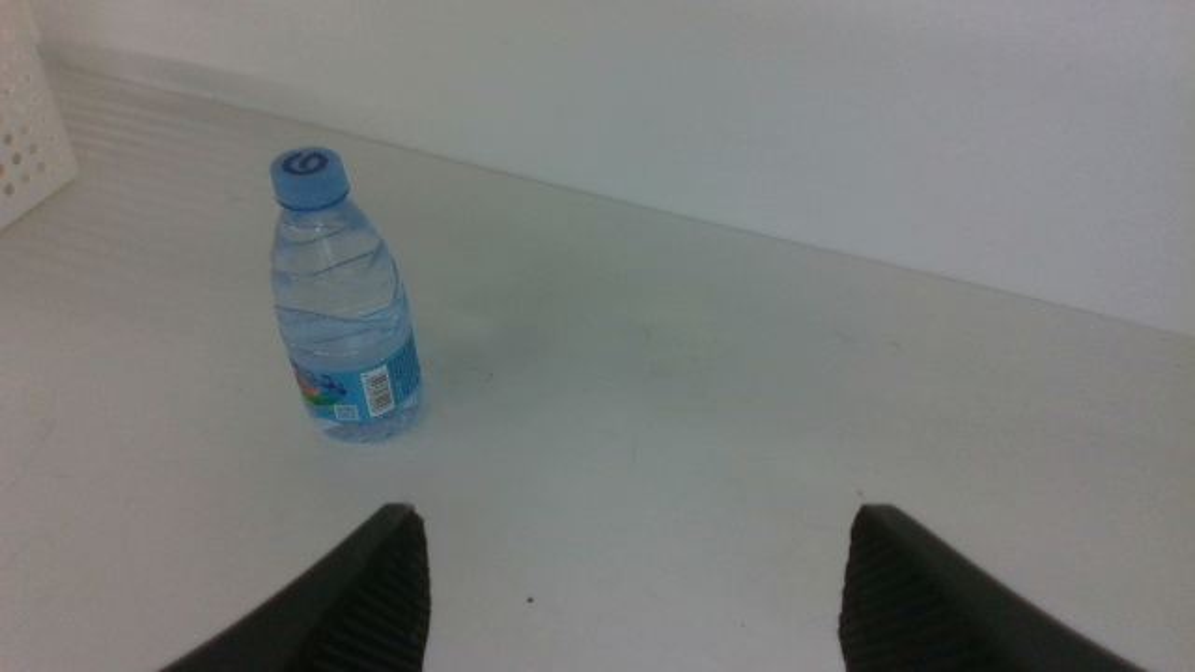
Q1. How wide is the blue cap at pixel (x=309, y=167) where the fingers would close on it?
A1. From the image, the width of the blue cap at pixel (x=309, y=167) is estimated at 3.0 cm.

